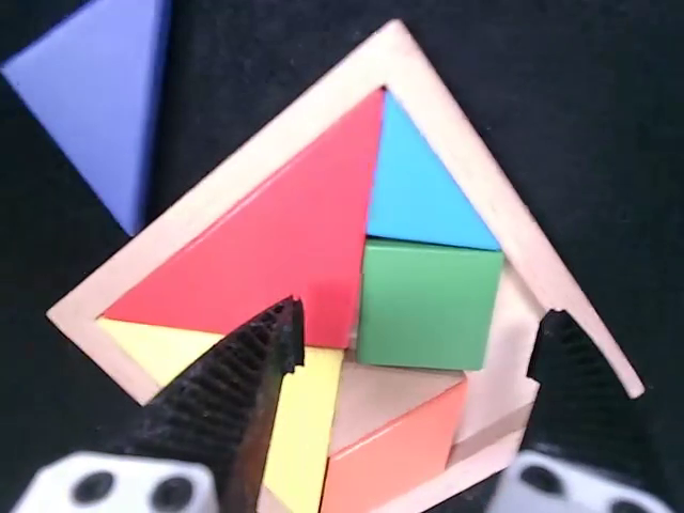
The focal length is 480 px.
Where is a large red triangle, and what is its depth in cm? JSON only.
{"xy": [291, 239], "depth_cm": 13.0}
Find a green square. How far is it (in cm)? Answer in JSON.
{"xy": [429, 296], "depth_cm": 13.3}
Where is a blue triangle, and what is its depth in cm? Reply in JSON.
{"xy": [87, 79], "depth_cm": 11.4}
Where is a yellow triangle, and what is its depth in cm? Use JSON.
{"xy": [162, 350], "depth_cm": 14.2}
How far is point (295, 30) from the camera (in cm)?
11.6
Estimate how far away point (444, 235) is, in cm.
12.8
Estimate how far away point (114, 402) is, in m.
0.156
